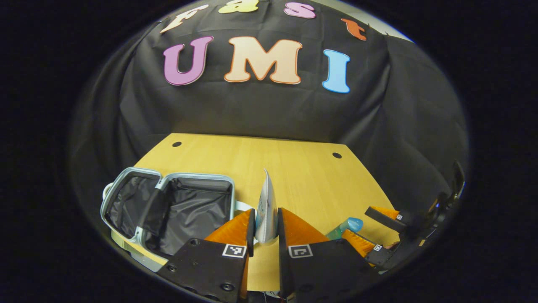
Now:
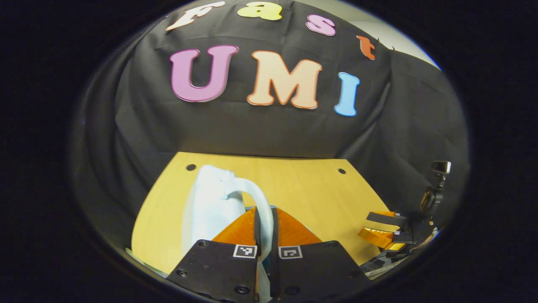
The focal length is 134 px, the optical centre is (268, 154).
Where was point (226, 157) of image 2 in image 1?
[212, 137]
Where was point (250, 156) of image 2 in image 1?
[236, 136]
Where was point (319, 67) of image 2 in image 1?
[299, 45]
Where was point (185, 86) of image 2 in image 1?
[174, 72]
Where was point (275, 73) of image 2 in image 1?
[251, 53]
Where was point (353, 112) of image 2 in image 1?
[345, 89]
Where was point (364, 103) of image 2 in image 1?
[358, 81]
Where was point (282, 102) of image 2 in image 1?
[260, 77]
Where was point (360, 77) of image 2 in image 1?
[350, 55]
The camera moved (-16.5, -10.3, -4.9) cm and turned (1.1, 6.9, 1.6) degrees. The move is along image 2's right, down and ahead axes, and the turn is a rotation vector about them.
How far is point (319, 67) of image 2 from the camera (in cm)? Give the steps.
Match in image 1: (299, 45)
Lens distortion: too large to triangulate
Depth by eye ≈ 45.6 cm
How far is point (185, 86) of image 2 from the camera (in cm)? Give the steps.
Match in image 1: (174, 72)
Lens distortion: too large to triangulate
Depth by eye ≈ 42.3 cm
